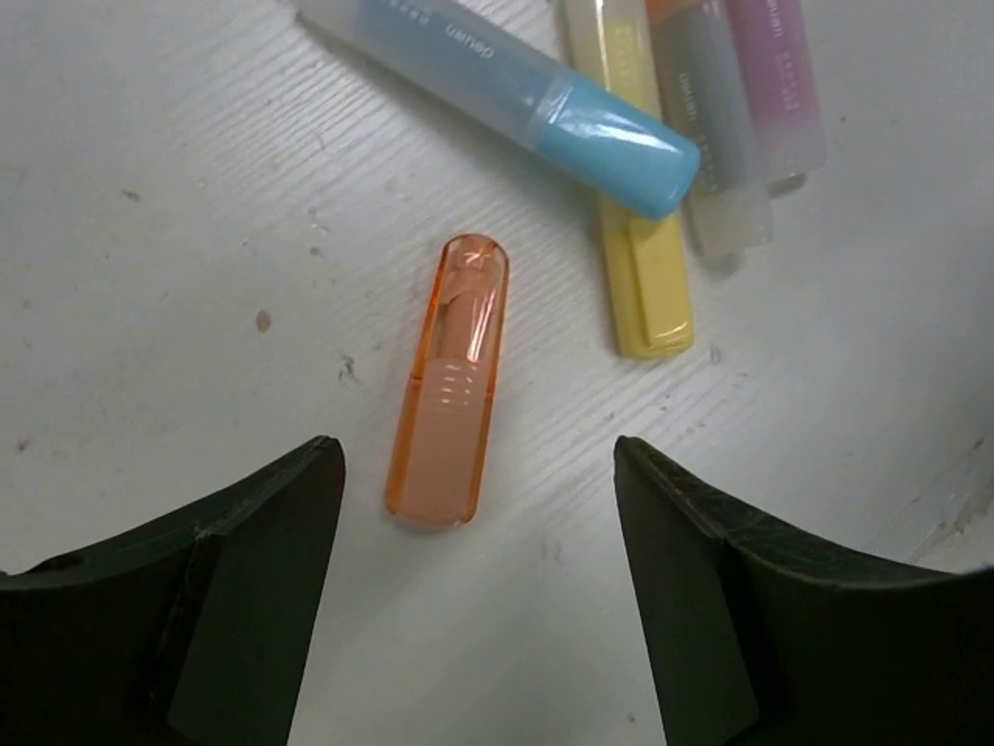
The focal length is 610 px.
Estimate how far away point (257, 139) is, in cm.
16.7
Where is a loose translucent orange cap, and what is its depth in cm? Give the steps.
Pixel: (451, 381)
Edge pixels: (427, 526), (473, 233)
Apparent size = √((473 − 427)² + (526 − 233)²) = 297 px
Real size ≈ 8.6 cm
Distance from the camera = focal length × real size ÷ apparent size = 610 × 8.6 ÷ 297 = 17.7 cm
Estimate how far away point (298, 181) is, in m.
0.17
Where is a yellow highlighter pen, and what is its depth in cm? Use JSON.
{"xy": [640, 249], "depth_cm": 17.9}
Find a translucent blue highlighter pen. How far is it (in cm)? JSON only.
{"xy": [513, 86], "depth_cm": 15.9}
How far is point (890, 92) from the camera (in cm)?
21.3
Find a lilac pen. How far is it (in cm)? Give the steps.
Pixel: (774, 78)
Edge pixels: (747, 92), (812, 77)
Apparent size = √((812 − 747)² + (92 − 77)²) = 67 px
Real size ≈ 2.1 cm
Distance from the camera = focal length × real size ÷ apparent size = 610 × 2.1 ÷ 67 = 19.1 cm
